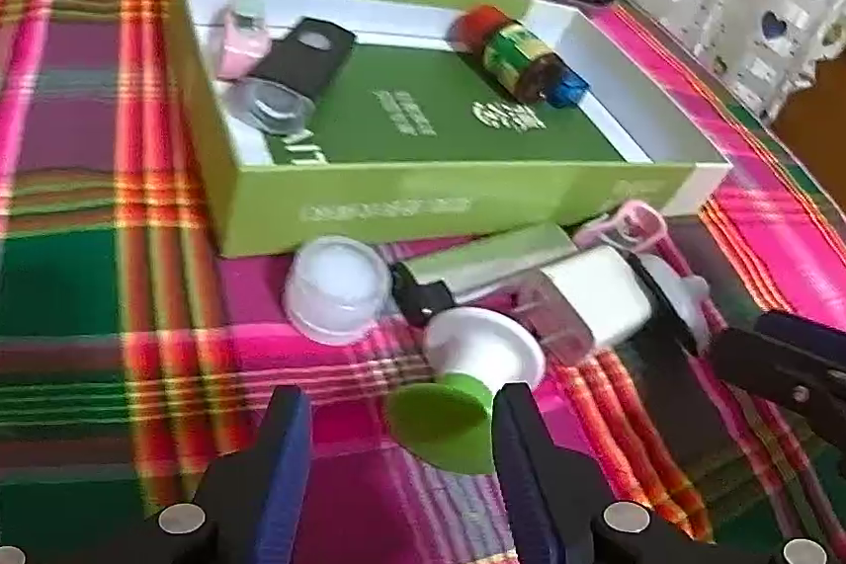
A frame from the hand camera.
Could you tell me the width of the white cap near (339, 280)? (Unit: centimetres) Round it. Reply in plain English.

The physical width of the white cap near (339, 280) comes out to 3 centimetres.

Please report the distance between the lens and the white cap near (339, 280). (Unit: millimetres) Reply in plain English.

From the viewpoint of this photo, the white cap near (339, 280) is 165 millimetres away.

